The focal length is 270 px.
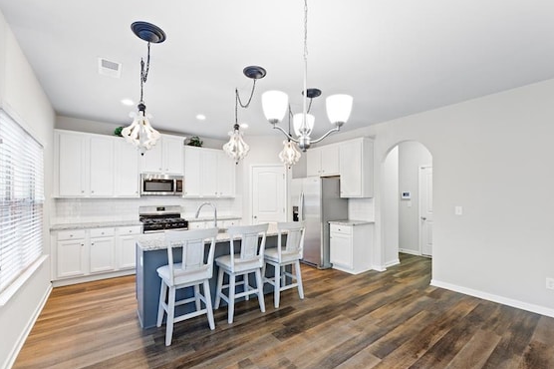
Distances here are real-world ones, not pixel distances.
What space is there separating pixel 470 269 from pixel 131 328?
13.7ft

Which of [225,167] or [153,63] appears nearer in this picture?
[153,63]

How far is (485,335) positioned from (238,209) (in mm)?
4677

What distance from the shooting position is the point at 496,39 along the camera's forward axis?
2219 mm

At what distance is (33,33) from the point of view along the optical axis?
2.35m

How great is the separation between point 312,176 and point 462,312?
3.42 meters

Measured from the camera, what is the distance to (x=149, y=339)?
2579mm

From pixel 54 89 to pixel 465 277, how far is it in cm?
580

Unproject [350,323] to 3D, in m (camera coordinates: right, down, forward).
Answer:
(0.78, 1.47, 2.80)

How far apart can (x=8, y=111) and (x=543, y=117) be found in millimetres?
5128

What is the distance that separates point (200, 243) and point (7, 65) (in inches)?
79.4

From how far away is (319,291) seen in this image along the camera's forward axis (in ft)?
12.3

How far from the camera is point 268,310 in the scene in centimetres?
315

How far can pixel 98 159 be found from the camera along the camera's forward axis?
4.66m

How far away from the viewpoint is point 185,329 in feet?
8.99

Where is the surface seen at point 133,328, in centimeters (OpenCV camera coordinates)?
(-145, 146, 281)

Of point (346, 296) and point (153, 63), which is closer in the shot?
point (153, 63)

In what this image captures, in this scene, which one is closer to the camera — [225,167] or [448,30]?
[448,30]

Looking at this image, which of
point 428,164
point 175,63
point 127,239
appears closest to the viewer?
point 175,63

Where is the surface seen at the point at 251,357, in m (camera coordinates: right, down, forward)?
(-0.21, 1.44, 2.24)

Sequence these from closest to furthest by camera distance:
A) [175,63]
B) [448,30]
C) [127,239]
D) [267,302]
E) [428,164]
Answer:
1. [448,30]
2. [175,63]
3. [267,302]
4. [127,239]
5. [428,164]

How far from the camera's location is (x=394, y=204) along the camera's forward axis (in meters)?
5.21

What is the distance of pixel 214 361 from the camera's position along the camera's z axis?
220 centimetres
